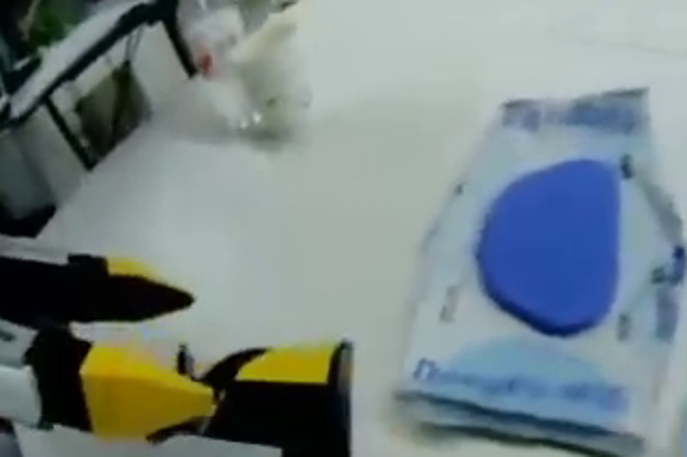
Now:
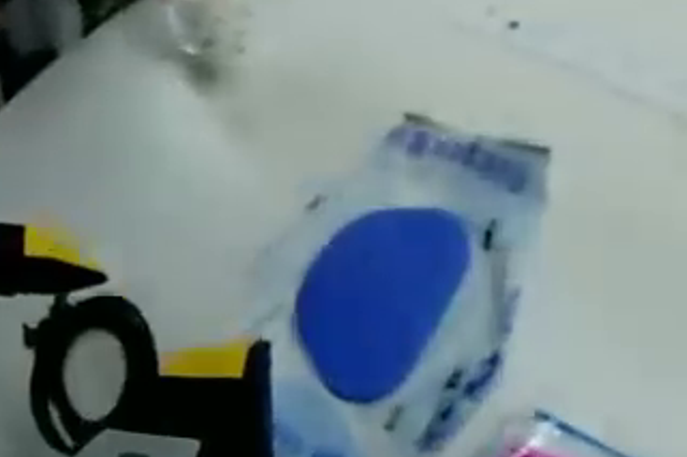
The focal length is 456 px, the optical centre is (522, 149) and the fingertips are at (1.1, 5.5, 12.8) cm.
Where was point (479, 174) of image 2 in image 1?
[592, 126]
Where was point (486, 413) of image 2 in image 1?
out of view
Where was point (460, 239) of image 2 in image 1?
[604, 175]
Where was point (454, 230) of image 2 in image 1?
[596, 171]
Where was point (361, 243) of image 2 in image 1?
[521, 203]
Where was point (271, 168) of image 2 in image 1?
[389, 182]
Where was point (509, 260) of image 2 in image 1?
[653, 178]
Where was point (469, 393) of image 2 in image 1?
[676, 281]
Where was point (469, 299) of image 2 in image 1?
[634, 215]
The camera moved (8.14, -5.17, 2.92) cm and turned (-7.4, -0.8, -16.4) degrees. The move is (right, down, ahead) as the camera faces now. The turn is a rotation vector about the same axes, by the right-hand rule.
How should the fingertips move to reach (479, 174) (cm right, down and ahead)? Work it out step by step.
In image 1: (592, 126)
Lens distortion: small
Corrected for the turn = (592, 126) rotated by (7.4, 0.8, 16.4) degrees = (611, 89)
Disparity in x = 611 - 479 = 132 px
Pixels from centre = 611 - 522 = 89 px
Depth = (focal length · move right - pixels from centre · move ahead) / disparity = (456 · 8.14 - 89 · 2.92) / 132 = (3711.84 - 259.88) / 132 = 3451.96 / 132 = 26.2 cm
Right of the camera = (x - centre x) · depth / focal length = (479 - 522) · 26.2 / 456 = -2.5 cm
Down from the camera = (y - centre y) · depth / focal length = (174 - 149) · 26.2 / 456 = 1.4 cm
Offset = (right, down, depth) - fingertips = (-2.5, 1.4, 26.2) - (1.1, 5.5, 12.8) = (-3.6, -4.1, 13.4) cm
Between the fingers? no
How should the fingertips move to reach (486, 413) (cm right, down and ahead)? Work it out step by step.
In image 1: out of view, so can't triangulate
Depth by eye ≈ 17.6 cm
Right of the camera ≈ -1.6 cm
Down from the camera ≈ 11.6 cm
Offset = (right, down, depth) - fingertips = (-1.6, 11.6, 17.6) - (1.1, 5.5, 12.8) = (-2.7, 6.1, 4.8) cm
Between the fingers? no
